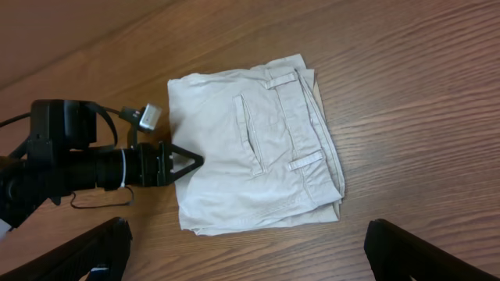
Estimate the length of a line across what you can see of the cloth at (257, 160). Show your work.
True size ≈ 26.7 cm
Edges: (246, 69), (265, 227)
Size in the image = √((265 - 246)² + (227 - 69)²) = 159 px
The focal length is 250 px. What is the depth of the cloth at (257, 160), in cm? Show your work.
Distance from the camera = focal length · true size / size in the image = 250 · 26.7 / 159 = 42.0 cm
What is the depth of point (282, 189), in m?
0.382
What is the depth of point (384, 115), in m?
0.383
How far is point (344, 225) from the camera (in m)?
0.380
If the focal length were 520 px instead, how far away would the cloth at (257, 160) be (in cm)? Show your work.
Distance from the camera = focal length · true size / size in the image = 520 · 26.7 / 159 = 87.3 cm
